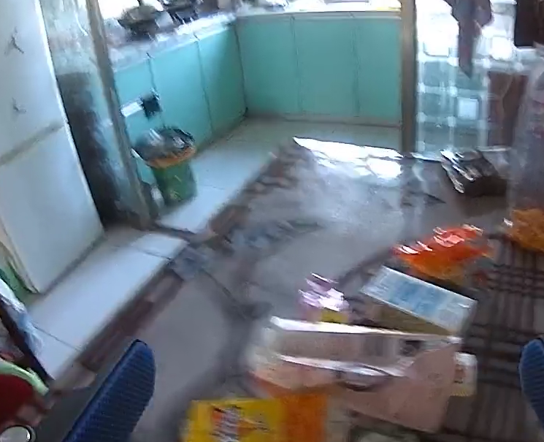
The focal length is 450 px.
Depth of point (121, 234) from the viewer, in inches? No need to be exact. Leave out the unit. 85
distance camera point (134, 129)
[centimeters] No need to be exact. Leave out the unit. 227
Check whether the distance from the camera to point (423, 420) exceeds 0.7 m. No
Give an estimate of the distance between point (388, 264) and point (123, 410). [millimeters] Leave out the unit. 485
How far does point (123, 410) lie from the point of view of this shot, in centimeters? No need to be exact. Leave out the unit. 11
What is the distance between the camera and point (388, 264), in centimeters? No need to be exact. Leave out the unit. 55
